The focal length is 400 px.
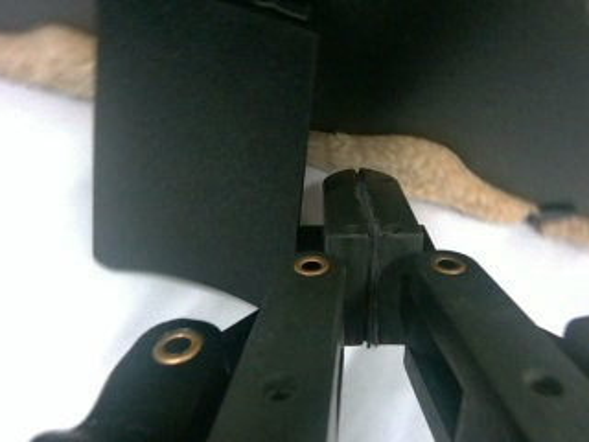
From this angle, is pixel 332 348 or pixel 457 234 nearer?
pixel 332 348

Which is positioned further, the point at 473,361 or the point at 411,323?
the point at 411,323

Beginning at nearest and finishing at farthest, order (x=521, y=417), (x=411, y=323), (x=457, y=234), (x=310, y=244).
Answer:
(x=521, y=417) < (x=411, y=323) < (x=310, y=244) < (x=457, y=234)

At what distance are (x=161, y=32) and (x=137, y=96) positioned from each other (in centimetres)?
1.8

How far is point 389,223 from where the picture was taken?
8.7 cm

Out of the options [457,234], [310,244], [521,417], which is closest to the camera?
[521,417]

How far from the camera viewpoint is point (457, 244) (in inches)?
7.18

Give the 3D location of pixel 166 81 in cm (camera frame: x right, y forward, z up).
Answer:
(-3.5, 11.4, 3.9)

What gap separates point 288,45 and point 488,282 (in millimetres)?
76

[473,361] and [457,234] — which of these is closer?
[473,361]

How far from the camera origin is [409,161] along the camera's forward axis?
0.542 feet

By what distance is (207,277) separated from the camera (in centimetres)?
12.9

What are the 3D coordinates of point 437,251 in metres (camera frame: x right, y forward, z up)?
(0.030, 0.081, -0.006)

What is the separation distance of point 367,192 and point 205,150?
4.3 cm

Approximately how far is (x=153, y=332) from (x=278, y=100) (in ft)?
0.224

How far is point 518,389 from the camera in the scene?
0.159 ft

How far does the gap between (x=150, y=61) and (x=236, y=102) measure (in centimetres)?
2.6

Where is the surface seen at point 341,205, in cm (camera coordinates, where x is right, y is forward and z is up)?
(1.2, 9.7, 0.4)

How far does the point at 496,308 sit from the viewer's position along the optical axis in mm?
63

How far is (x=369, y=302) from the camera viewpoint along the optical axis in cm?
8.9

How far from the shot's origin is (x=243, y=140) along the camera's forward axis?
0.101 metres

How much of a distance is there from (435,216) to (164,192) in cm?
12.5

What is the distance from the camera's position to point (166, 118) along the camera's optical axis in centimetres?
11.7
